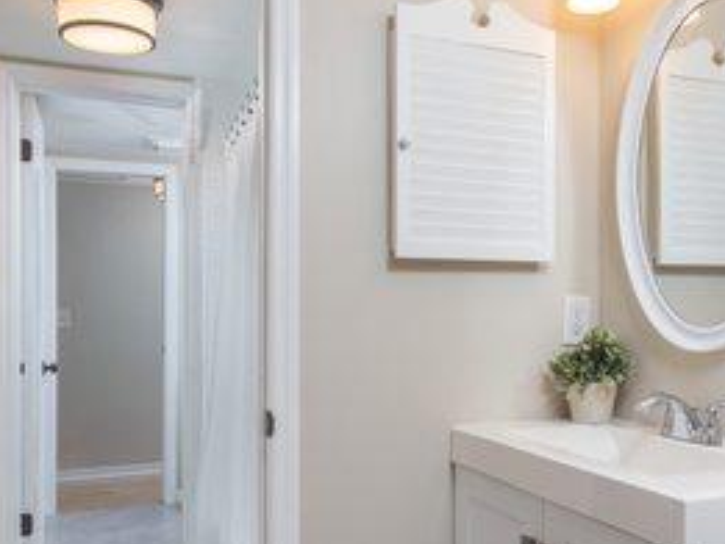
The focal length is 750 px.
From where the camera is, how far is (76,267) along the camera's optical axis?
5405mm

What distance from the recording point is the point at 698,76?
162cm

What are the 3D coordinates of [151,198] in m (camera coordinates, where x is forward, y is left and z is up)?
(5.54, 1.44, 0.50)

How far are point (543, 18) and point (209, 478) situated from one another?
2.04m

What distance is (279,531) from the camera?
1.65 m

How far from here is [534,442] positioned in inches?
60.7

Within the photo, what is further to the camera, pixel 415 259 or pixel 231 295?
pixel 231 295

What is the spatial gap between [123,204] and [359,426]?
4.18m

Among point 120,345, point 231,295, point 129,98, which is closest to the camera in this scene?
point 231,295

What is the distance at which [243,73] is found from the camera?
3.05 m

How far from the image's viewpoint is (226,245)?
9.21 feet

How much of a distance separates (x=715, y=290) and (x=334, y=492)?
0.96 metres

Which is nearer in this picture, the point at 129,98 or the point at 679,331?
the point at 679,331

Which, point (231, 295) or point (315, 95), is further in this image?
point (231, 295)

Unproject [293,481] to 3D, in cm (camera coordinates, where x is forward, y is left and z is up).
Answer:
(167, 15, -47)

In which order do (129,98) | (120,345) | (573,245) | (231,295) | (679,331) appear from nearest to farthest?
(679,331) → (573,245) → (231,295) → (129,98) → (120,345)

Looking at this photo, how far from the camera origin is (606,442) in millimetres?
1636

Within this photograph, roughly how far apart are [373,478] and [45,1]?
6.07ft

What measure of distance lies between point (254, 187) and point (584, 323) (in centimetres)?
102

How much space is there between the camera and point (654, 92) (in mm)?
1741

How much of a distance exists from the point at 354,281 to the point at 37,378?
2056mm

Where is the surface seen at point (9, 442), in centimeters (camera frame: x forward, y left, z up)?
(291, 128, -64)

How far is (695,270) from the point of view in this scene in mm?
1614
